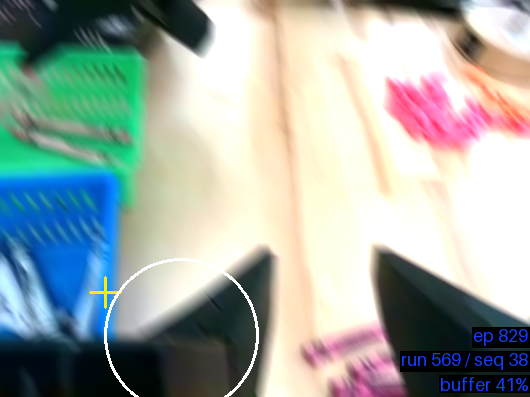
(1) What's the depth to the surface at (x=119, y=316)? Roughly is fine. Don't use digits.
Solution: twenty-two centimetres
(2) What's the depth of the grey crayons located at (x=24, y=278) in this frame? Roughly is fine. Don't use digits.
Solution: twenty-one centimetres
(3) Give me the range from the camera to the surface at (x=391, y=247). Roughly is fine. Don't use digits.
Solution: twenty-six centimetres
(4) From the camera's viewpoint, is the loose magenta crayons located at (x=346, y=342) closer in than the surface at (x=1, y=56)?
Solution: yes
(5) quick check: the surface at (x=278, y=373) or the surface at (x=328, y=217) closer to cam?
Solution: the surface at (x=278, y=373)
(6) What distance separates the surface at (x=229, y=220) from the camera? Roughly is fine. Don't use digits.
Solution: twenty-six centimetres
